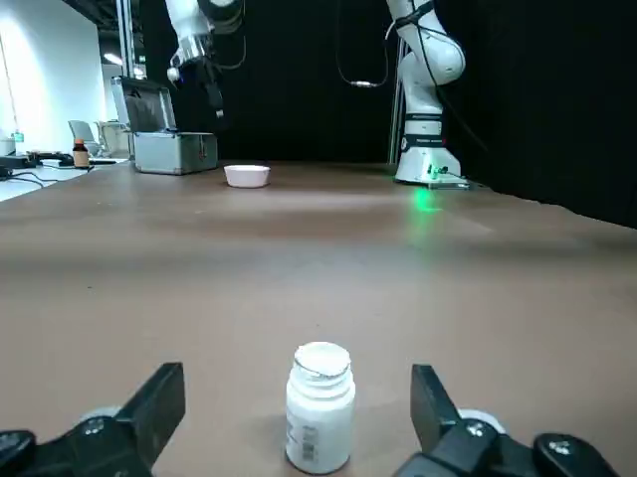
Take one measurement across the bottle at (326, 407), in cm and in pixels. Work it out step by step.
Physical size ≈ 3.2 cm
Endpoints: (285, 407), (353, 408)
Size in the image = √((353 - 285)² + (408 - 407)²) = 68 px
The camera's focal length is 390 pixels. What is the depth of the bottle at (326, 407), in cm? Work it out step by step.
Distance = focal length · physical size / size in the image = 390 · 3.2 / 68 = 18.4 cm
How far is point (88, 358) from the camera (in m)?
0.265
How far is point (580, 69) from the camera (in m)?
0.843
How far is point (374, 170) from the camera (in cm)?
150.4
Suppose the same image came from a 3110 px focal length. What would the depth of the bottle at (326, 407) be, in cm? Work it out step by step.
Distance = focal length · physical size / size in the image = 3110 · 3.2 / 68 = 146.4 cm
